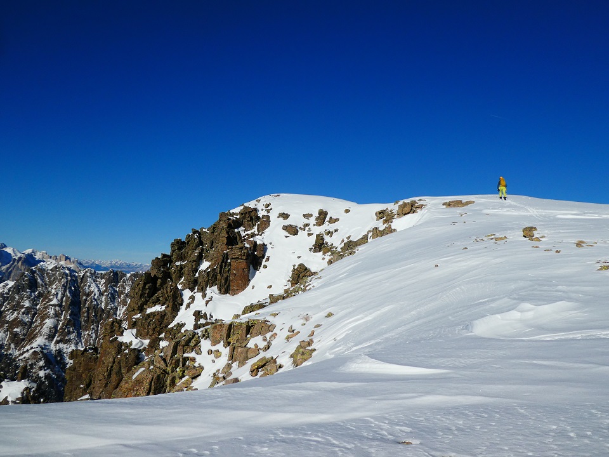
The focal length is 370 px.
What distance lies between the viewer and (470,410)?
412 cm

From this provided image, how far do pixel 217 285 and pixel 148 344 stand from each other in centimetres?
944

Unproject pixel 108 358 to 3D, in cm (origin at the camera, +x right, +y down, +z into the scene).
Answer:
(-2017, 1337, 3847)

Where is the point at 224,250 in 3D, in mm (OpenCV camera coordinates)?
(-9643, 2630, 44844)

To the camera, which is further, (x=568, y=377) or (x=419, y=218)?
(x=419, y=218)

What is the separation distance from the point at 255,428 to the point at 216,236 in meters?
45.0

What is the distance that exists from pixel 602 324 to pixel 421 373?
429 centimetres

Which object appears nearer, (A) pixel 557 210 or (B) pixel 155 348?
(A) pixel 557 210

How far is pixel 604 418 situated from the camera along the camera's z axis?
134 inches

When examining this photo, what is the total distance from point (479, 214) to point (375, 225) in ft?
39.8

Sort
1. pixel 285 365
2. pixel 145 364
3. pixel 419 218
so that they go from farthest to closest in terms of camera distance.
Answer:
pixel 419 218, pixel 145 364, pixel 285 365

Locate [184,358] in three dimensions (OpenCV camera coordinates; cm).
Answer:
(-781, 847, 2438)

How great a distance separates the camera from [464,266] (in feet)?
55.0

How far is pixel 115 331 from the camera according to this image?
142ft

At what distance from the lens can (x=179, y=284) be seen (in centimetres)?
4675

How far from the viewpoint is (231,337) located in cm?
2273

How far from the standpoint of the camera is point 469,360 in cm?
640

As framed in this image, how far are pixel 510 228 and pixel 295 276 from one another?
2352 centimetres

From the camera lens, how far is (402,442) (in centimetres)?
339

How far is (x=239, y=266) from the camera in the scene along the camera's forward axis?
1703 inches

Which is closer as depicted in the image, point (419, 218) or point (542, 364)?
point (542, 364)

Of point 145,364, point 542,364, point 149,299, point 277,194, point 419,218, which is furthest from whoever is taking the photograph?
point 277,194

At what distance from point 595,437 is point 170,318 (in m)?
43.7
